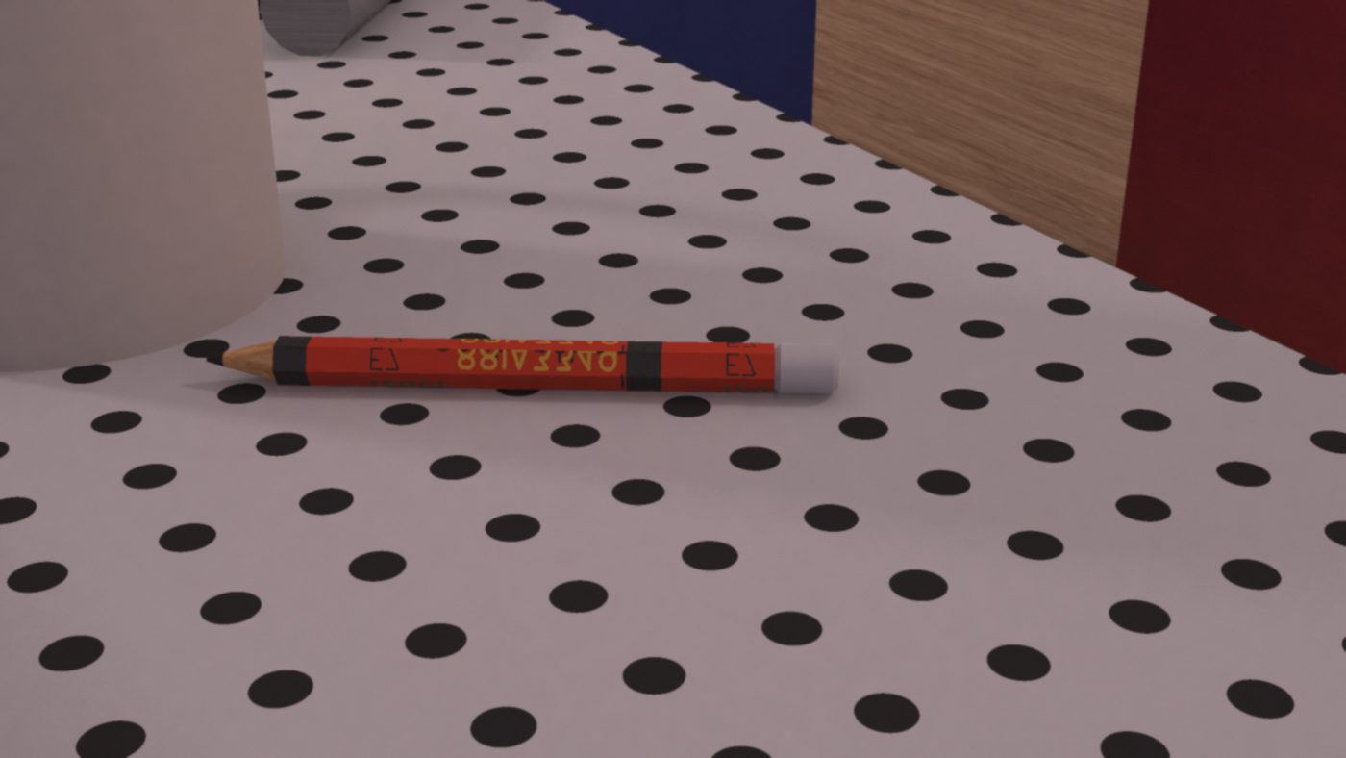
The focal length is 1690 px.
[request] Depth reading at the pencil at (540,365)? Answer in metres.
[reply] 0.290
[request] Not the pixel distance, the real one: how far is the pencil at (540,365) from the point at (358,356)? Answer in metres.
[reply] 0.031
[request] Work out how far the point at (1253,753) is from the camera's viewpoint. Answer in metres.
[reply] 0.205
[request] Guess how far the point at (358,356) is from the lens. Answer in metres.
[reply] 0.291
